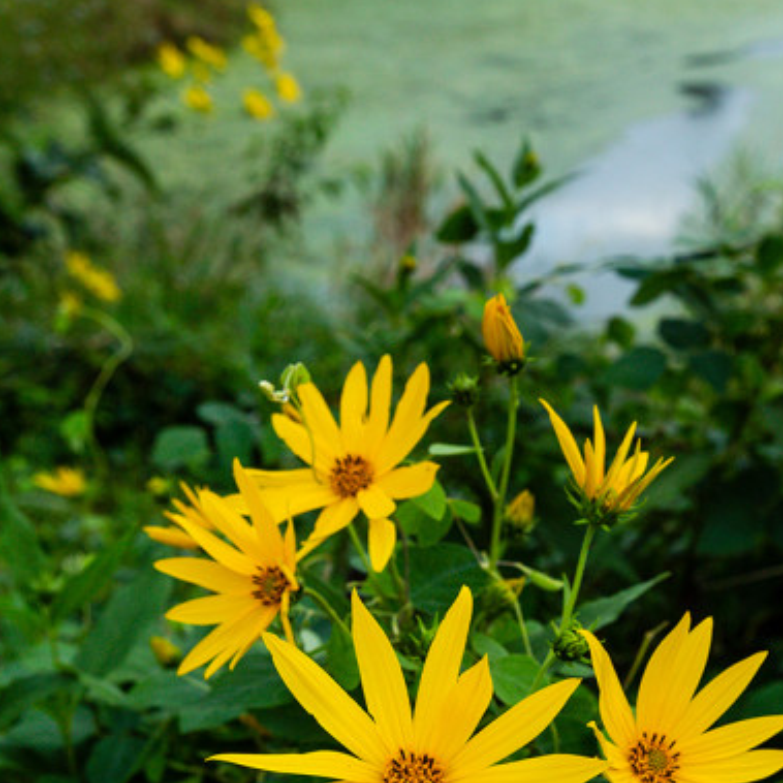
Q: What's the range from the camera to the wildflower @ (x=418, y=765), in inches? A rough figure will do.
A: Approximately 12 inches.
